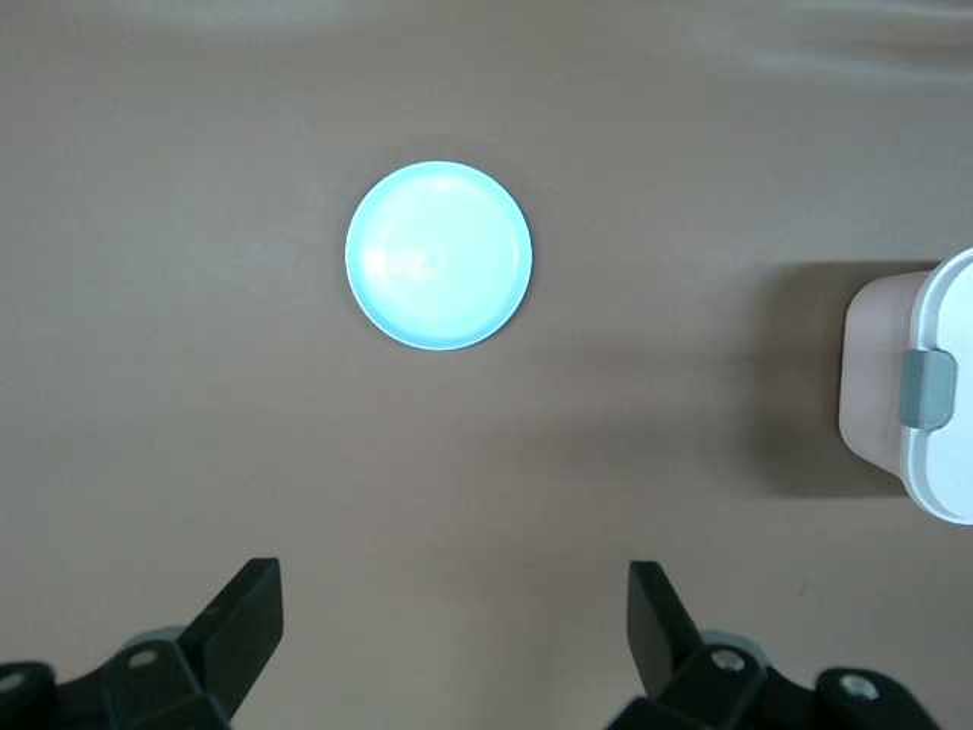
object width the blue plate at (441, 257)	7.4 in
more distant: the box at (934, 388) or the blue plate at (441, 257)	the blue plate
